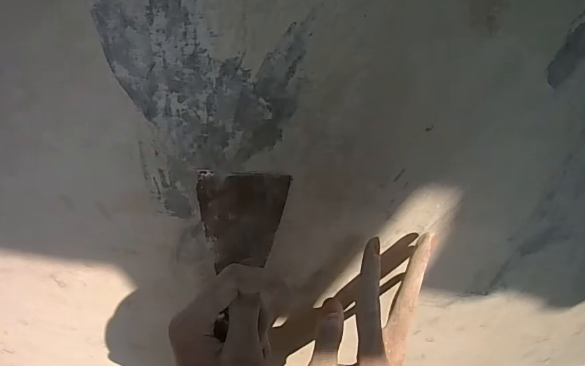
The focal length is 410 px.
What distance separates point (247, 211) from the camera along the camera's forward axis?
0.812 feet

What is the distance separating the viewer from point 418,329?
0.44 metres

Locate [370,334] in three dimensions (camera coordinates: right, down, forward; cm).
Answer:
(5.5, 9.9, 26.2)

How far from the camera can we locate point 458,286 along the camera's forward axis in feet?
1.18

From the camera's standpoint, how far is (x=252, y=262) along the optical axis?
0.25m

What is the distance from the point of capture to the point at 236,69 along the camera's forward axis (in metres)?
0.19

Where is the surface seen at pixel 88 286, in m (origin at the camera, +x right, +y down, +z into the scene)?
(-0.198, 0.098, 0.359)

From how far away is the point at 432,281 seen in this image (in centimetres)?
35.7

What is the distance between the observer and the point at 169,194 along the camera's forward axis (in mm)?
259

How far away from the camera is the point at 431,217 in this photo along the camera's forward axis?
0.917ft

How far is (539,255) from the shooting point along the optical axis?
0.32 m
